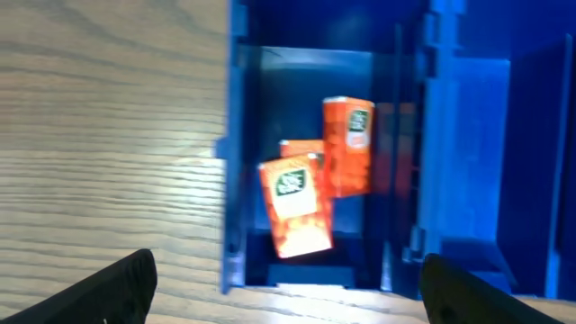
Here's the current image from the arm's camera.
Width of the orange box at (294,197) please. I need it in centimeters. about 3.6 cm
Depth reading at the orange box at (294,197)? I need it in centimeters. about 18.1 cm
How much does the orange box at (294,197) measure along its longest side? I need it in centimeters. about 6.2 cm
